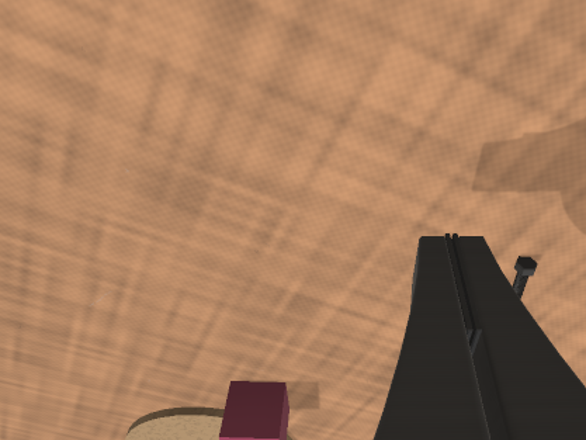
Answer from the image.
From where the picture was taken, the cube seen at (255, 422) is about 21.2 cm away.
The spot at (356, 42) is at a depth of 11.4 cm.
The estimated depth of the bolt seen at (523, 270) from the camera is 15.3 cm.
The picture puts the spot at (585, 101) at a depth of 11.8 cm.
